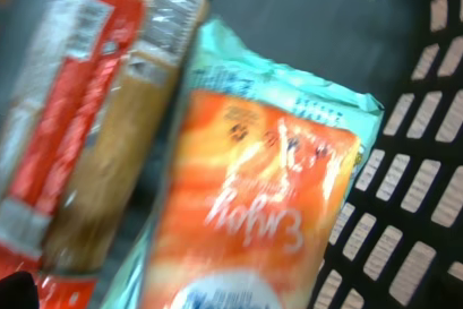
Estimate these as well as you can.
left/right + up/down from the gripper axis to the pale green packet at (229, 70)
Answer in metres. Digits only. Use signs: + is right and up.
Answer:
[0.003, 0.043]
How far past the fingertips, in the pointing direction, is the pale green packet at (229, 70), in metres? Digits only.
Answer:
0.063
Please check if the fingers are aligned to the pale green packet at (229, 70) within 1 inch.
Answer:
no
